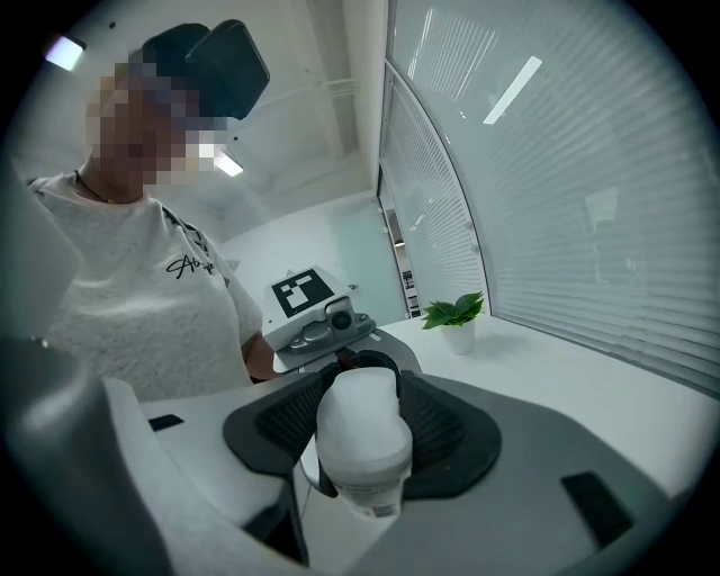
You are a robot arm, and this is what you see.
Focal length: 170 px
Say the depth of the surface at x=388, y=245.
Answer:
249.1 cm
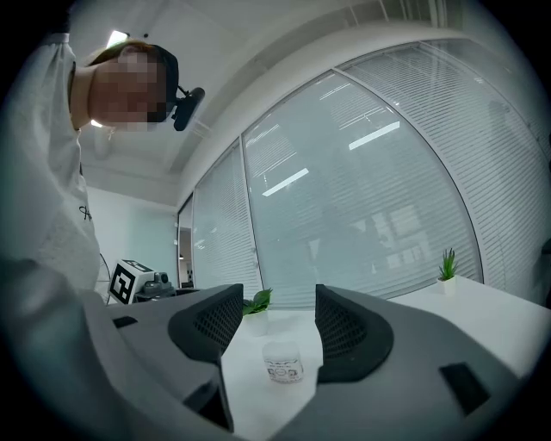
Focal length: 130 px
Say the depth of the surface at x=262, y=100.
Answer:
108.3 cm
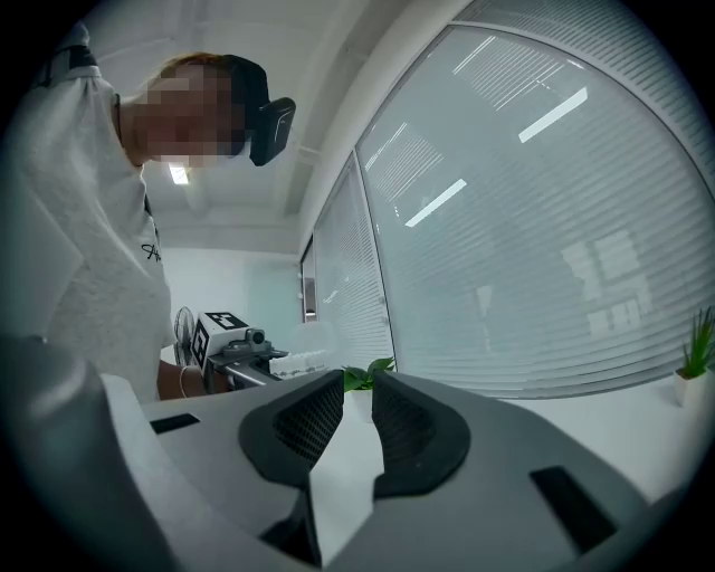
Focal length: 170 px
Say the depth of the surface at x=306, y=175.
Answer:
230.3 cm
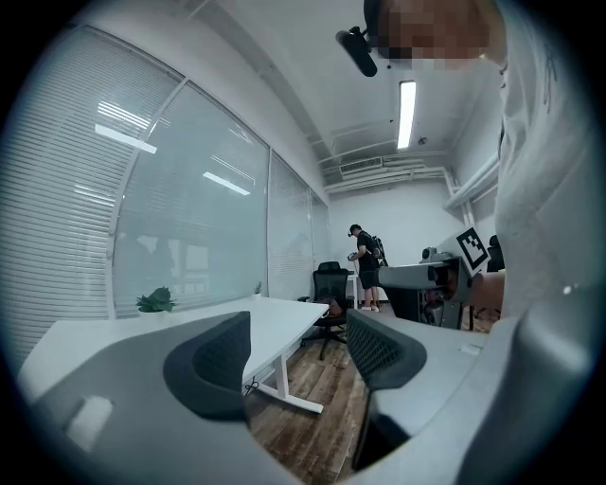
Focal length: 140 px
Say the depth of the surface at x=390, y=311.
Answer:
219.6 cm
